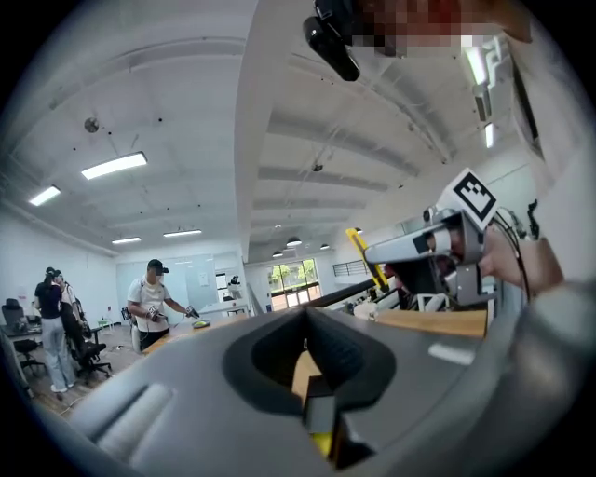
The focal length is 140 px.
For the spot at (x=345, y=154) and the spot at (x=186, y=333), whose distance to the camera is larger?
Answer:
The spot at (x=345, y=154)
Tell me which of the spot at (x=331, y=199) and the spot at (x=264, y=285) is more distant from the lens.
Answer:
The spot at (x=264, y=285)
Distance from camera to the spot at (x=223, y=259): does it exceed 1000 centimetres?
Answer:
No
